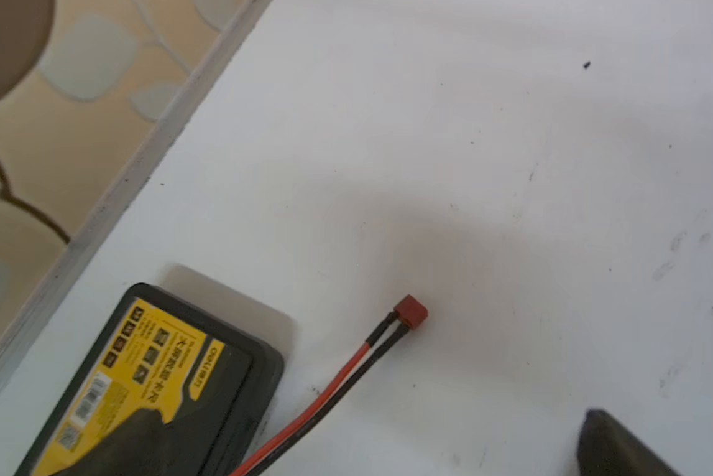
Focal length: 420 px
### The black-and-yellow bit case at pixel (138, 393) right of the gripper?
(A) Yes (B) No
B

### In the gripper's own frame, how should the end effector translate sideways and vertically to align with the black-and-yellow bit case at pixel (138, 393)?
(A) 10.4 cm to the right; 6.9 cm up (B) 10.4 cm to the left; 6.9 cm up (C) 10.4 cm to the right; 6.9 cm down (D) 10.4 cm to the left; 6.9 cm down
D

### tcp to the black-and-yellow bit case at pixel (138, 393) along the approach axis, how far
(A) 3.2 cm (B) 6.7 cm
B

